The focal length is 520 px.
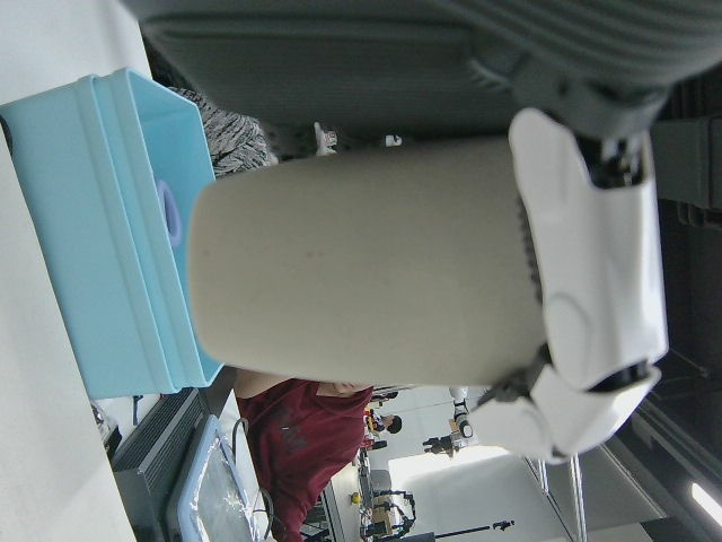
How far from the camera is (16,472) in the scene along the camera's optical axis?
417 mm

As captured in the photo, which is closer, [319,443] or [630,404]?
[630,404]

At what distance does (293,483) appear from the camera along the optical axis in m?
1.62

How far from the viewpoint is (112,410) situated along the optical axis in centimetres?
69.3

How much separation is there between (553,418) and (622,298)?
3.4 cm

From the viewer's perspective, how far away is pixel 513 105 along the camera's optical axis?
109 millimetres

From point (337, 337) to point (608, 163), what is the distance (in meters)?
0.08

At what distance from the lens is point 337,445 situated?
1.67 meters

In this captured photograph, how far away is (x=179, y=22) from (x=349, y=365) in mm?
91

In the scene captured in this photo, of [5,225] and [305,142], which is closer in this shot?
[305,142]

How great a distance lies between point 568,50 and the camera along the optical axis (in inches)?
2.89

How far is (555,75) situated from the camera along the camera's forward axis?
0.08 meters

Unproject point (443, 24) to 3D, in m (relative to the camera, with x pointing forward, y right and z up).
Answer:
(0.088, 0.014, 0.041)

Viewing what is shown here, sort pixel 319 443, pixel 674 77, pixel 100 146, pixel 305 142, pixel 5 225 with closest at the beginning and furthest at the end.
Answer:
pixel 674 77 → pixel 305 142 → pixel 5 225 → pixel 100 146 → pixel 319 443

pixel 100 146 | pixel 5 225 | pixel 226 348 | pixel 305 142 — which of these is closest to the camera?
pixel 305 142

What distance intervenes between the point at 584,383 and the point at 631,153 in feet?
0.14

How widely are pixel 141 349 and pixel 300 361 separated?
0.43 metres

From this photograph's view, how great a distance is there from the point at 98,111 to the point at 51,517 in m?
0.36

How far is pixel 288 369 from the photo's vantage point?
155 mm

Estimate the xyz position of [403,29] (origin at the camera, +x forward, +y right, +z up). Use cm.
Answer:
(8.9, 0.7, 4.1)

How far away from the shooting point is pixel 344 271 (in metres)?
0.12

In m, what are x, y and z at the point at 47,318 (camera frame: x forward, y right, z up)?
(0.493, -0.298, -0.048)

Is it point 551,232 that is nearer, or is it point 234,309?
point 551,232
